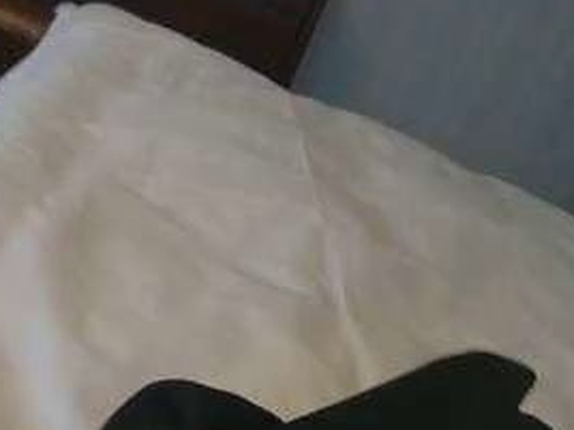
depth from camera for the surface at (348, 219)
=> 753 mm.
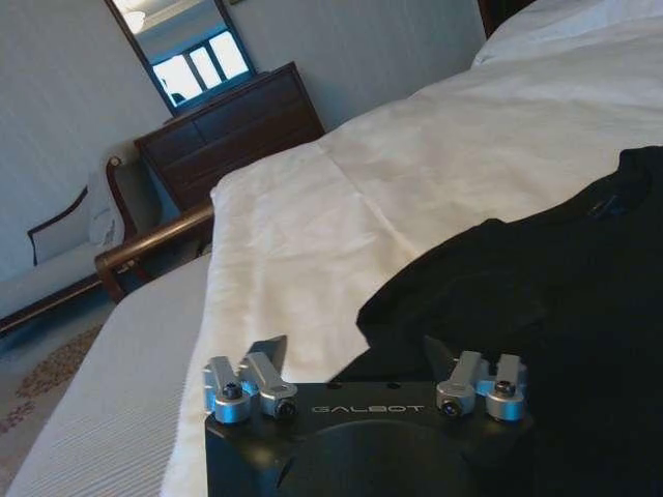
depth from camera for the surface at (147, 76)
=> 2861 mm.
